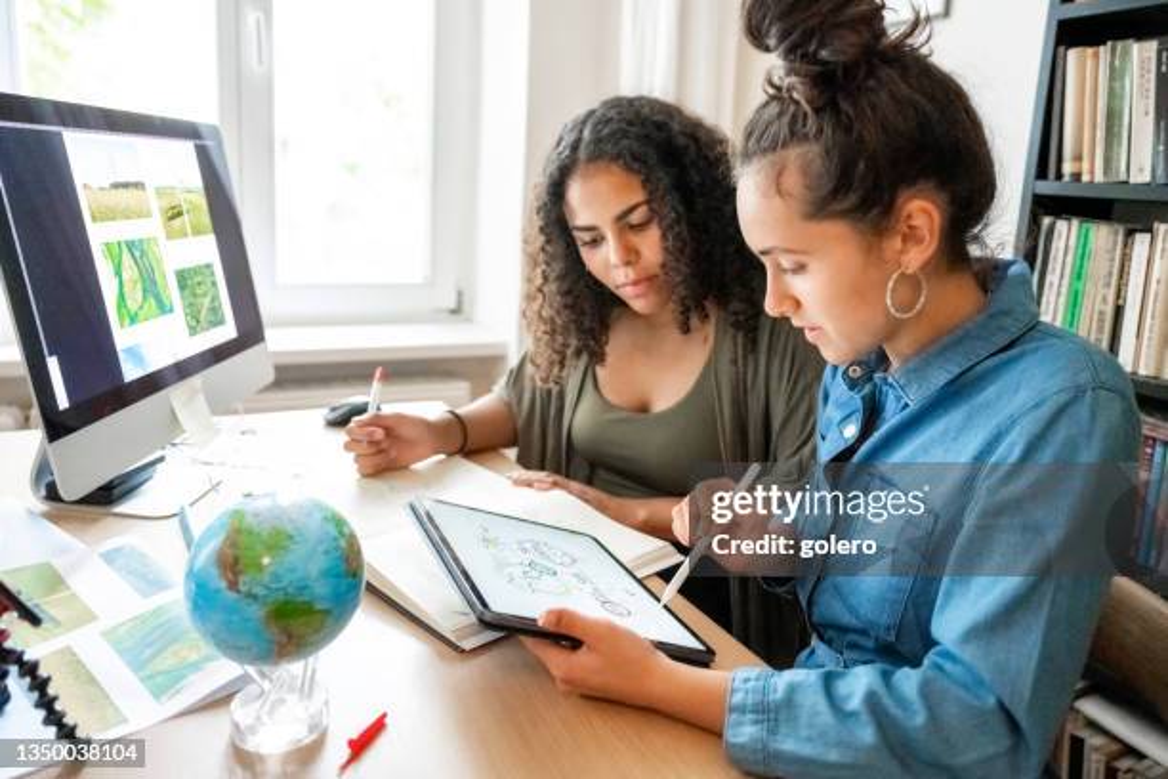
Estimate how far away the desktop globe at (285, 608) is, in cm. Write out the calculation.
Edges: (274, 494), (274, 755)
Actual span: about 17.0 cm
Span in pixels = 755 - 494 = 261 px
Focal length: about 860 px
Depth = focal length * actual span / span in pixels = 860 * 17.0 / 261 = 56.0 cm
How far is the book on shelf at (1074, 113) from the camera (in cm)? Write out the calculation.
Edges: (1079, 47), (1068, 181)
Actual span: about 19.9 cm
Span in pixels = sqrt((1079 - 1068)^2 + (181 - 47)^2) = 134 px
Depth = focal length * actual span / span in pixels = 860 * 19.9 / 134 = 127.7 cm
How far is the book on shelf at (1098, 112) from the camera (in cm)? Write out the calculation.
Edges: (1099, 46), (1092, 182)
Actual span: about 19.5 cm
Span in pixels = sqrt((1099 - 1092)^2 + (182 - 46)^2) = 136 px
Depth = focal length * actual span / span in pixels = 860 * 19.5 / 136 = 123.3 cm
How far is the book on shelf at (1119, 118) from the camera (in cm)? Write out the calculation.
Edges: (1123, 40), (1114, 181)
Actual span: about 19.9 cm
Span in pixels = sqrt((1123 - 1114)^2 + (181 - 40)^2) = 141 px
Depth = focal length * actual span / span in pixels = 860 * 19.9 / 141 = 121.4 cm
